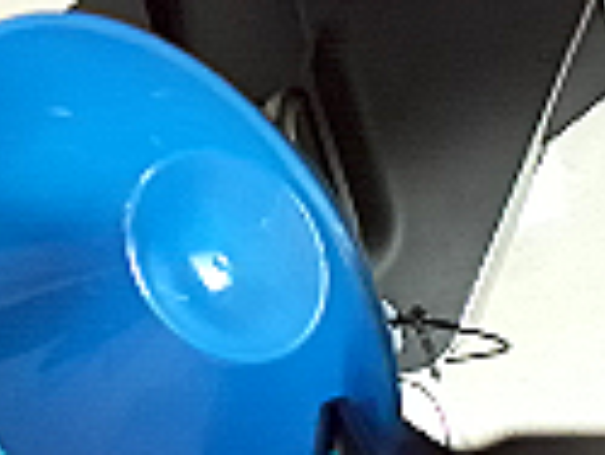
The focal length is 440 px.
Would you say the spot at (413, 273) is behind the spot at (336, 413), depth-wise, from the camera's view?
Yes.
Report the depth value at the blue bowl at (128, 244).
Its depth is about 19.6 cm.
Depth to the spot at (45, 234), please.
The depth is 18.4 cm.
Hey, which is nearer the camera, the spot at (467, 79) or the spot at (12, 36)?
The spot at (12, 36), I think.
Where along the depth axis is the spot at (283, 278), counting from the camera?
Around 16.9 cm.
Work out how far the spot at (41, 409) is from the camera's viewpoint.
Maybe 17.8 cm.
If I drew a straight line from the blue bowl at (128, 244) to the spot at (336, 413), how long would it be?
About 13.1 cm apart.
